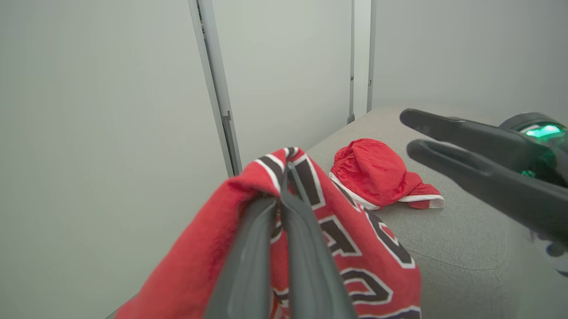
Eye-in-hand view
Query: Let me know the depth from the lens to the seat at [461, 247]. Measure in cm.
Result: Around 34.3 centimetres.
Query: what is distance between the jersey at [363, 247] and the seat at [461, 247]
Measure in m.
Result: Just about 0.352 metres.
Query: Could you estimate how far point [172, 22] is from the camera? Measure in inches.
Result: 22.7 inches or so.
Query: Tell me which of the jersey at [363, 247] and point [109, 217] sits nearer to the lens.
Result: Should be the jersey at [363, 247].
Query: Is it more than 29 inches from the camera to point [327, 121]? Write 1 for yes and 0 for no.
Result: 1
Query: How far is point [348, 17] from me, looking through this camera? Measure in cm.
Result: About 132.9 centimetres.
